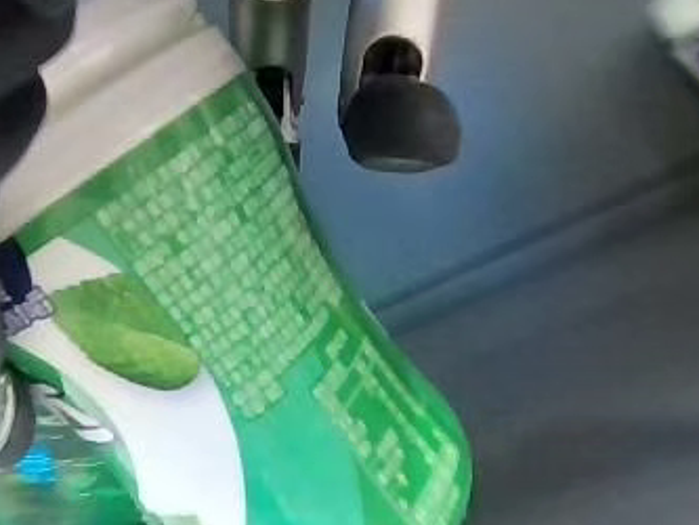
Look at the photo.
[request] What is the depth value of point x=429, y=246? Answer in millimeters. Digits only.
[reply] 366
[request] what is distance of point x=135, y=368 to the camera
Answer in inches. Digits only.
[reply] 3.3
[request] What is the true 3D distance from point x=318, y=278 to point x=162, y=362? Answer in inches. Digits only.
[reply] 1.0
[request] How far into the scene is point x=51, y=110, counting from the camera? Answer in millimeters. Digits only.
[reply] 71
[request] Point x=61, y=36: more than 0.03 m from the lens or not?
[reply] yes
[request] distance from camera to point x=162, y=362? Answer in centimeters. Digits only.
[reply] 8.6
